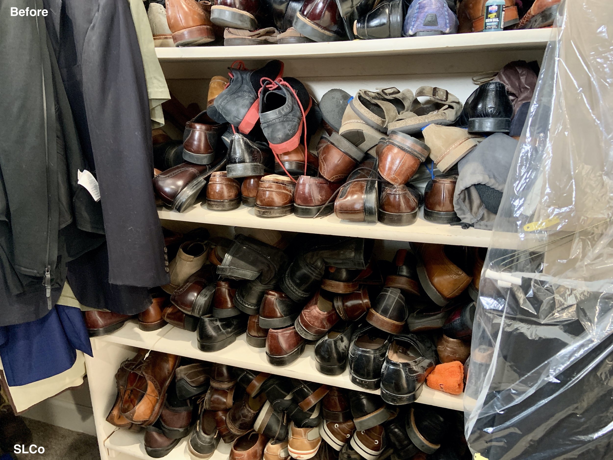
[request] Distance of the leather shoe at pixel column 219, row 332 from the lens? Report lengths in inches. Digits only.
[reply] 37
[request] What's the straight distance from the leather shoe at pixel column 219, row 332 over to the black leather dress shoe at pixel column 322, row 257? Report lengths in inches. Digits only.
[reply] 11
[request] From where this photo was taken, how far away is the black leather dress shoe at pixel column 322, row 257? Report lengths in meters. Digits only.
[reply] 0.86
